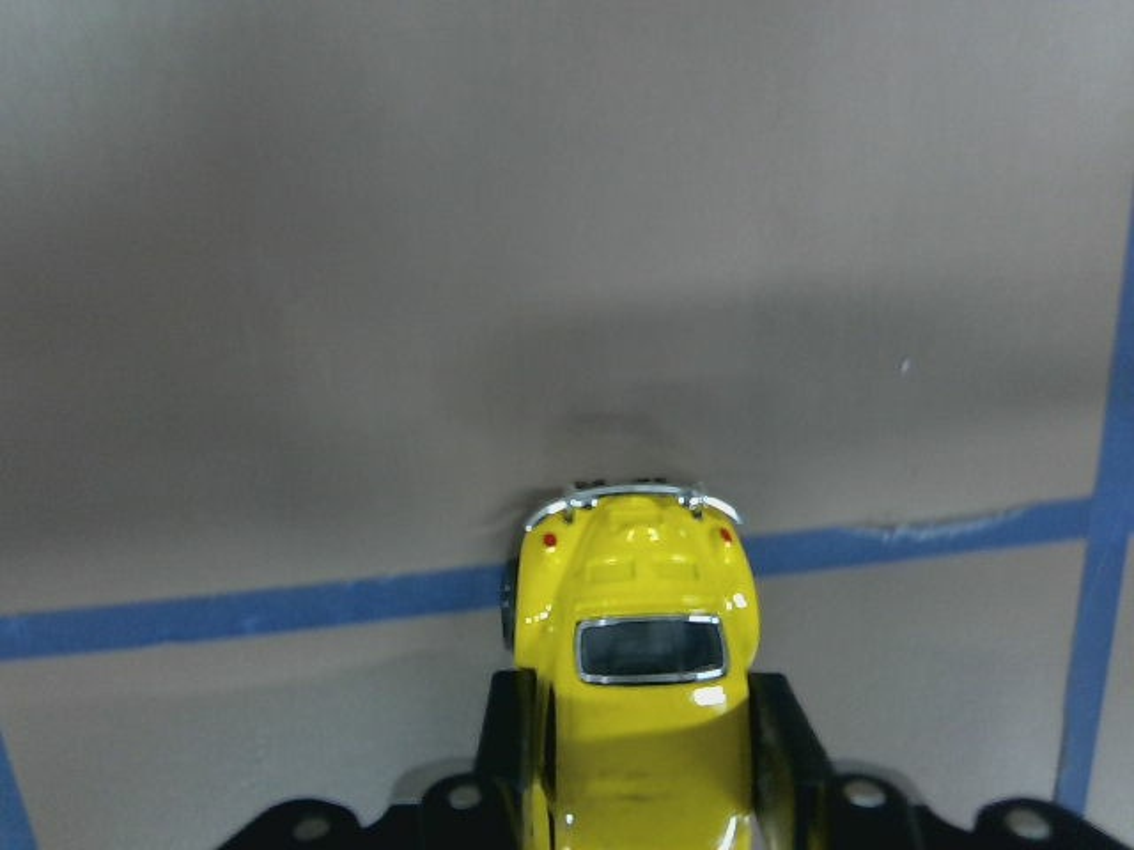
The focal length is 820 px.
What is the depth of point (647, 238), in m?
0.15
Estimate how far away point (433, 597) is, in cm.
16.9
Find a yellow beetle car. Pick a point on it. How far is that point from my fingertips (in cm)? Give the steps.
Where the fingertips would meet: pixel (635, 721), depth ≈ 16.0 cm
Yellow beetle car: pixel (631, 611), depth ≈ 14.0 cm
Ahead = object depth − fingertip depth = 14.0 − 16.0 = -2.0 cm
Right of the fingertips ≈ -0.2 cm
Down from the fingertips ≈ -2.6 cm
Distance = √(ahead² + right² + down²) = √((-2.0)² + (-0.2)² + (-2.6)²) = 3.3 cm
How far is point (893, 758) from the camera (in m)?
0.19
